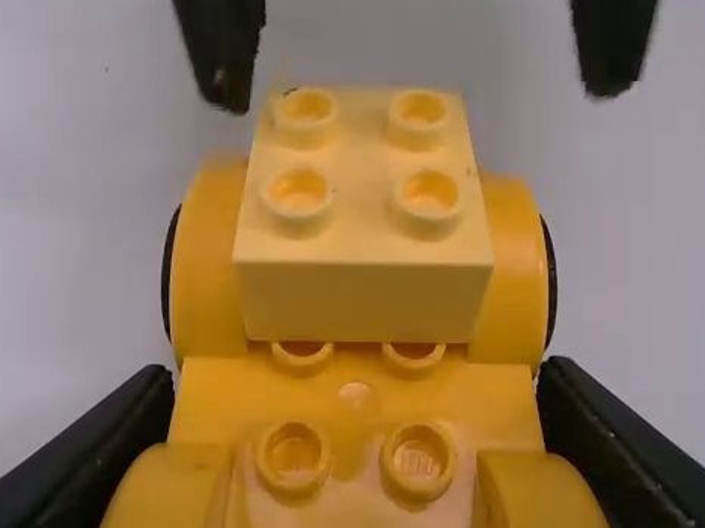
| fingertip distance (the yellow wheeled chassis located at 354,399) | 0.7 inches. |
